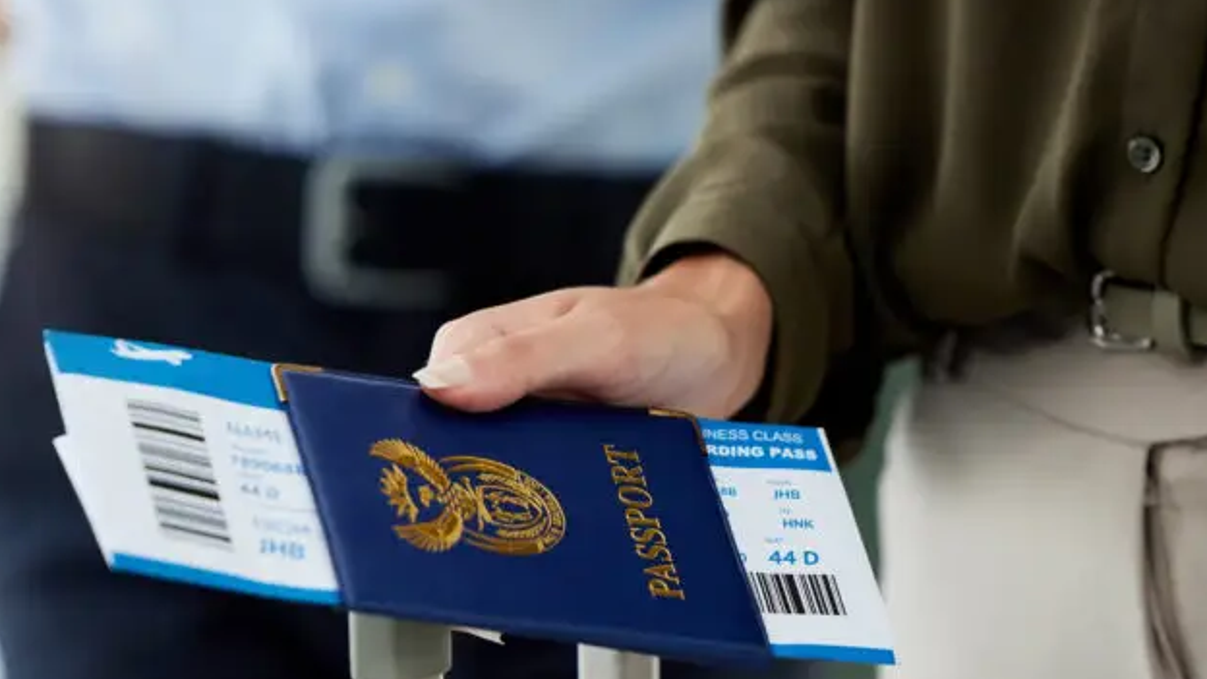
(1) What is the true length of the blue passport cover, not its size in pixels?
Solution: Around 116 millimeters
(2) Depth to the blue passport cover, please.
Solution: Around 823 millimeters
